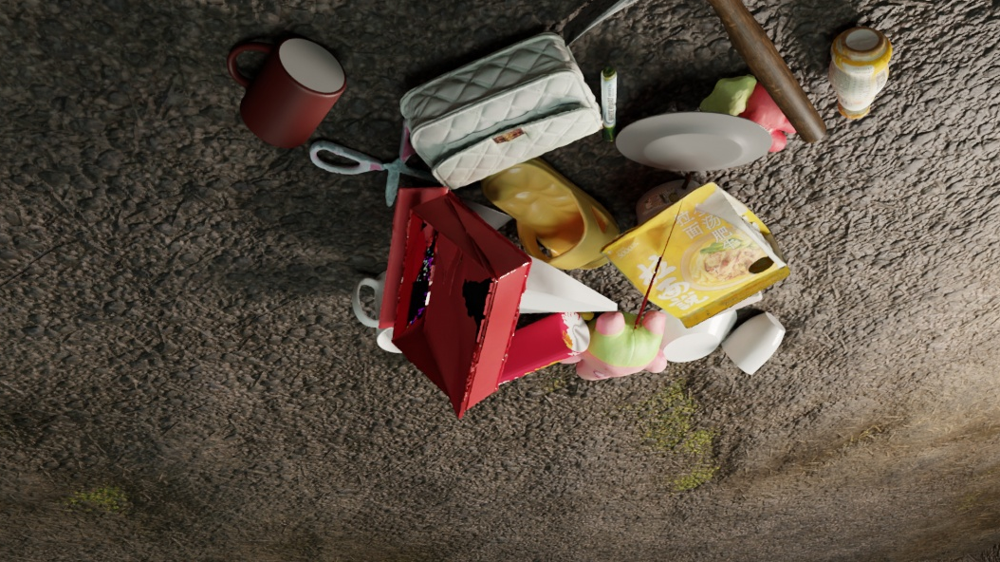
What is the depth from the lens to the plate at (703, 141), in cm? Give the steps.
Edges: (615, 141), (772, 141)
True size across the line of sight ~ 18.1 cm
Size in pixels = 772 - 615 = 157 px
Focal length ~ 870 px
Depth = focal length * true size / size in pixels = 870 * 18.1 / 157 = 100.3 cm
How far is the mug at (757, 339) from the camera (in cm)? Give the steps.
Edges: (733, 362), (778, 319)
True size across the line of sight ~ 10.4 cm
Size in pixels = sqrt((778 - 733)**2 + (362 - 319)**2) = 62 px
Depth = focal length * true size / size in pixels = 870 * 10.4 / 62 = 145.9 cm
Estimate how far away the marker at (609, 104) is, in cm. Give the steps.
Edges: (609, 67), (608, 141)
True size across the line of sight ~ 8.1 cm
Size in pixels = sqrt((609 - 608)**2 + (141 - 67)**2) = 74 px
Depth = focal length * true size / size in pixels = 870 * 8.1 / 74 = 95.2 cm
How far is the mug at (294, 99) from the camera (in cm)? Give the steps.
Edges: (231, 76), (346, 76)
True size across the line of sight ~ 11.1 cm
Size in pixels = 346 - 231 = 115 px
Depth = focal length * true size / size in pixels = 870 * 11.1 / 115 = 84.0 cm
